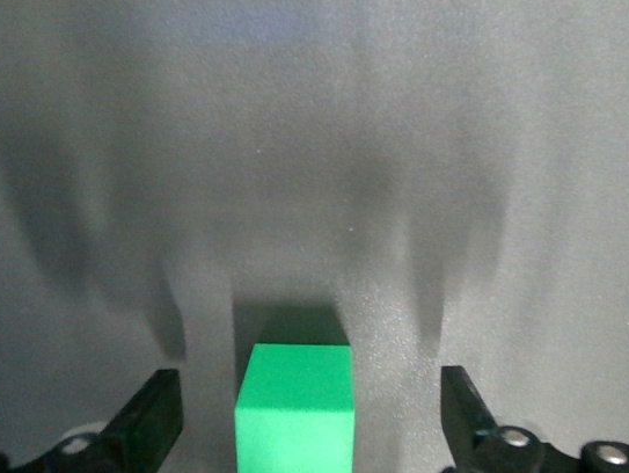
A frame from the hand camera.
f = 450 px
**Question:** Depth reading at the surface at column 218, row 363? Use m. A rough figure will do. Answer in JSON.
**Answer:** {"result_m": 0.16}

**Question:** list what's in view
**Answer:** A green block, two black gripper fingers with metal screws, and a grey surface with shadows on it.

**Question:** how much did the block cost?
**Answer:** Can't tell from the photo.

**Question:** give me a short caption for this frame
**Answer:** A bright green block on a grey surface between two black gripper fingers.

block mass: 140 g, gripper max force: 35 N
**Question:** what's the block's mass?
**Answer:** 140 g

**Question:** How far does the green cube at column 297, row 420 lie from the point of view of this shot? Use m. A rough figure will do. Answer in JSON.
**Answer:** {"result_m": 0.13}

